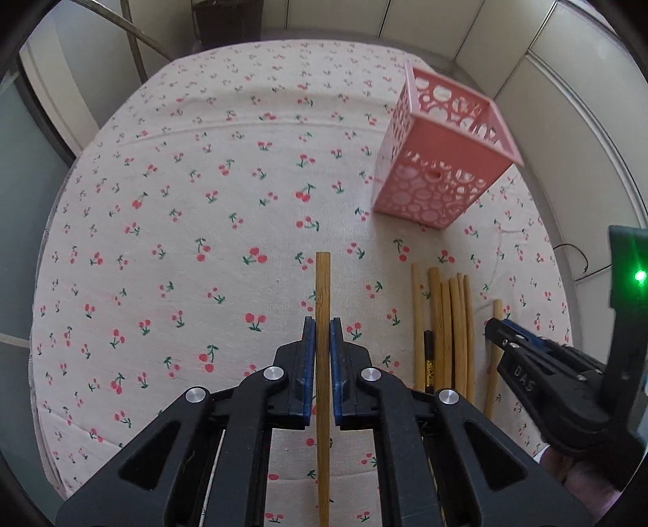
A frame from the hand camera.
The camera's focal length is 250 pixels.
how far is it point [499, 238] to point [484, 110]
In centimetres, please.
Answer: 13.2
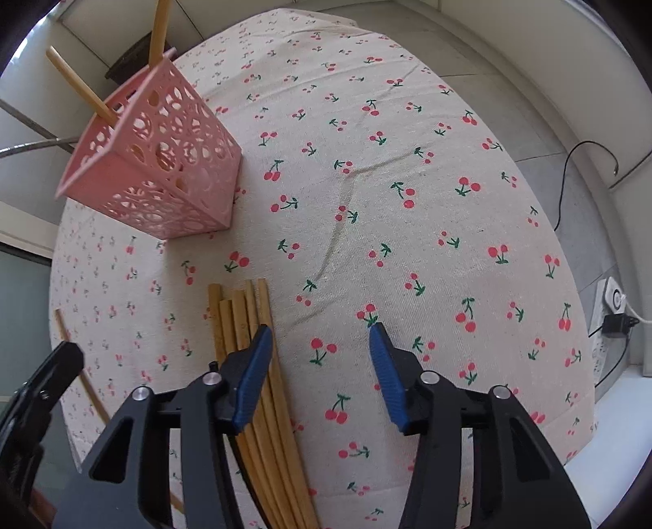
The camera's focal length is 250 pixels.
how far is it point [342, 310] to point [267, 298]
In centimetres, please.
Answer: 4.3
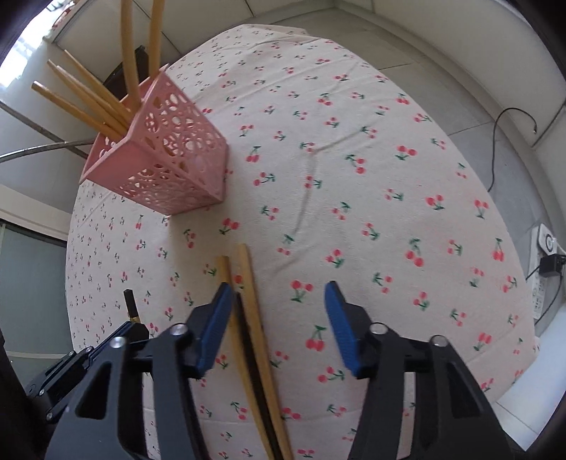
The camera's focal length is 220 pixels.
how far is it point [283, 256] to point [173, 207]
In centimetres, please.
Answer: 10.8
